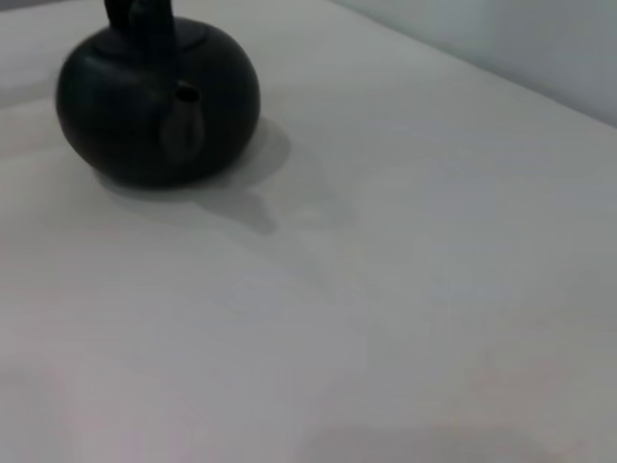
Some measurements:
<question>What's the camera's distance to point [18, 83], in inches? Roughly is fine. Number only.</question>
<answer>21</answer>
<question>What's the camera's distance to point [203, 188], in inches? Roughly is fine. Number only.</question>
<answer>15</answer>
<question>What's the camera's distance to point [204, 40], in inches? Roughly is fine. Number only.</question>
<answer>14</answer>
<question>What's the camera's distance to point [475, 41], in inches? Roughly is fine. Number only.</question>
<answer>21</answer>
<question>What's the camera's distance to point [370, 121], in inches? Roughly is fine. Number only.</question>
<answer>18</answer>
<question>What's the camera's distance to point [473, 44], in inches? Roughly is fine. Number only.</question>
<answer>21</answer>
